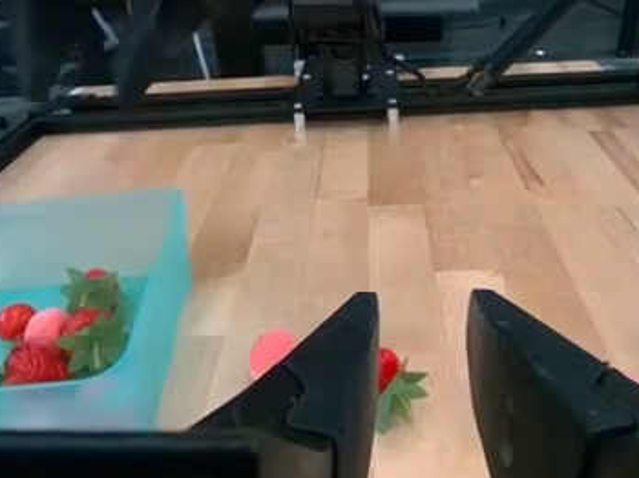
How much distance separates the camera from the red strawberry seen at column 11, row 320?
37.1 cm or so.
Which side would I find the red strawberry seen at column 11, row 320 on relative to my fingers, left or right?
Left, that's it.
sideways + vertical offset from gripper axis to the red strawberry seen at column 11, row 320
You'd move 23.9 cm left and 13.2 cm down.
